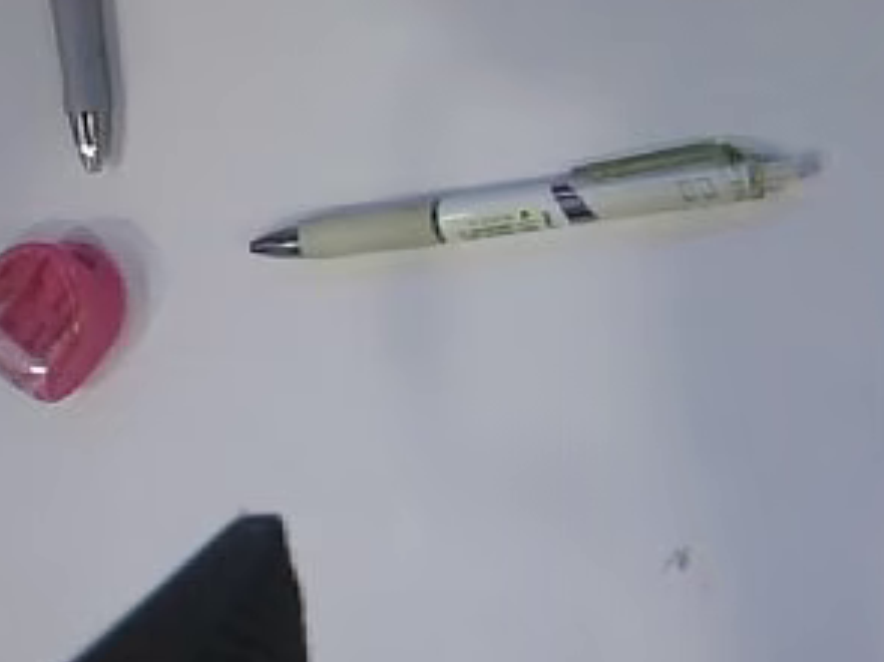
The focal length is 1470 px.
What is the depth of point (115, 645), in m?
0.095
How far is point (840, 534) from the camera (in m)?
0.363
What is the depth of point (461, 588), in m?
0.386
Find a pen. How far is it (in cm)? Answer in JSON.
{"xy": [696, 176], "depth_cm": 36.2}
